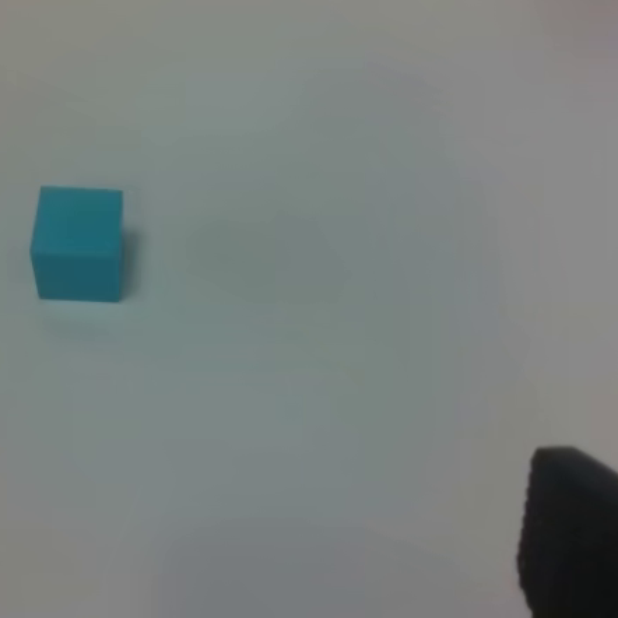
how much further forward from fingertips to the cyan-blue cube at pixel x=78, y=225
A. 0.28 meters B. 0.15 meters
A. 0.28 meters
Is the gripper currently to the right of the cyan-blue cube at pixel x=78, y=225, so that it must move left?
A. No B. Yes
B. Yes
